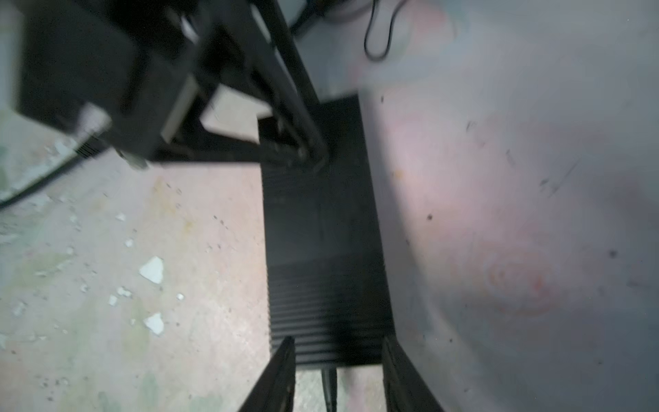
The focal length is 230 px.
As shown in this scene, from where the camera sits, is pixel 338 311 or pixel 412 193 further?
pixel 412 193

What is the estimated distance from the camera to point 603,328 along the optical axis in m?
0.121

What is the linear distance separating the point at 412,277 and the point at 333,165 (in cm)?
7.9

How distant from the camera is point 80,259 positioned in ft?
0.607

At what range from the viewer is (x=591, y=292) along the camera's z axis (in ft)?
0.408

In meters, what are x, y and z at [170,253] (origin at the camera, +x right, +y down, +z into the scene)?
(-0.122, 0.027, 0.172)

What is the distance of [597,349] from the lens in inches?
4.71

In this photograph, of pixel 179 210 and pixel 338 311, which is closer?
pixel 338 311

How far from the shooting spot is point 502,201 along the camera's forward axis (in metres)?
0.140

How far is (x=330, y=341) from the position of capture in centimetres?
11.5

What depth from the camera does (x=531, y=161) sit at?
0.142 metres

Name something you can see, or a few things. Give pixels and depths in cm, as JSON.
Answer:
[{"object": "plug", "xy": [328, 378], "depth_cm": 11.7}]

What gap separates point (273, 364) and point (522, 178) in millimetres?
163

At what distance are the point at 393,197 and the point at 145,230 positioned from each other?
0.621ft

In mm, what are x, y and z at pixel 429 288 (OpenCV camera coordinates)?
(56, 41, 138)

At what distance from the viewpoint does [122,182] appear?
191 millimetres

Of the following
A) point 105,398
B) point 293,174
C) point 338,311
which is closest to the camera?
point 338,311

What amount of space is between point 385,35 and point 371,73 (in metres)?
0.032
